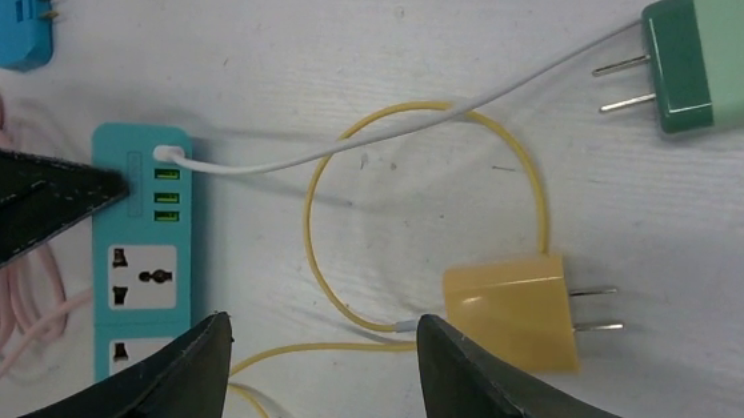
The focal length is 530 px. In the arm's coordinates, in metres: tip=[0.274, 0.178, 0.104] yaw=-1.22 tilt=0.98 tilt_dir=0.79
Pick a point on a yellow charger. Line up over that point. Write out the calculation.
Yellow charger: pixel (514, 313)
Spot straight below the gripper: (439, 300)
Offset right in the image ≈ 0.038 m
Offset up in the image ≈ 0.000 m
Image right, in the arm's axes = (cos(yaw), sin(yaw)) = (cos(-1.22), sin(-1.22)) = (0.344, -0.939)
Image up, in the arm's axes = (-sin(yaw), cos(yaw)) = (0.939, 0.344)
Move = offset right × image right + offset up × image up = 0.038 × (0.344, -0.939) + 0.000 × (0.939, 0.344) = (0.013, -0.036) m
Target = tip + move = (0.274, 0.178) + (0.013, -0.036) = (0.287, 0.142) m
Length of the move = √(0.013² + (-0.036)²) = 0.038 m
Lined up before the move (within 0.02 m)? 0.038 ≥ 0.02, so no
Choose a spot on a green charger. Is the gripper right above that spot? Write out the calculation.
Green charger: pixel (694, 55)
Spot straight below the gripper: (439, 300)
Offset right in the image ≈ 0.090 m
Offset up in the image ≈ 0.079 m
Image right, in the arm's axes = (cos(yaw), sin(yaw)) = (cos(-1.22), sin(-1.22)) = (0.344, -0.939)
Image up, in the arm's axes = (-sin(yaw), cos(yaw)) = (0.939, 0.344)
Move = offset right × image right + offset up × image up = 0.090 × (0.344, -0.939) + 0.079 × (0.939, 0.344) = (0.105, -0.057) m
Target = tip + move = (0.274, 0.178) + (0.105, -0.057) = (0.379, 0.121) m
Length of the move = √(0.105² + (-0.057)²) = 0.119 m
Lined up (within 0.02 m)? 0.119 ≥ 0.02, so no
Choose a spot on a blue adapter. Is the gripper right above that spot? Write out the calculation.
Blue adapter: pixel (19, 16)
Spot straight below the gripper: (439, 300)
Offset right in the image ≈ -0.291 m
Offset up in the image ≈ 0.183 m
Image right, in the arm's axes = (cos(yaw), sin(yaw)) = (cos(-1.22), sin(-1.22)) = (0.344, -0.939)
Image up, in the arm's axes = (-sin(yaw), cos(yaw)) = (0.939, 0.344)
Move = offset right × image right + offset up × image up = -0.291 × (0.344, -0.939) + 0.183 × (0.939, 0.344) = (0.072, 0.336) m
Target = tip + move = (0.274, 0.178) + (0.072, 0.336) = (0.346, 0.514) m
Length of the move = √(0.072² + 0.336²) = 0.344 m
Lined up (within 0.02 m)? 0.344 ≥ 0.02, so no
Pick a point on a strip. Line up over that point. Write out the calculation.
Strip: pixel (142, 257)
Spot straight below the gripper: (439, 300)
Offset right in the image ≈ -0.142 m
Offset up in the image ≈ 0.018 m
Image right, in the arm's axes = (cos(yaw), sin(yaw)) = (cos(-1.22), sin(-1.22)) = (0.344, -0.939)
Image up, in the arm's axes = (-sin(yaw), cos(yaw)) = (0.939, 0.344)
Move = offset right × image right + offset up × image up = -0.142 × (0.344, -0.939) + 0.018 × (0.939, 0.344) = (-0.032, 0.140) m
Target = tip + move = (0.274, 0.178) + (-0.032, 0.140) = (0.242, 0.318) m
Length of the move = √((-0.032)² + 0.140²) = 0.144 m
Lined up before the move (within 0.02 m)? 0.144 ≥ 0.02, so no
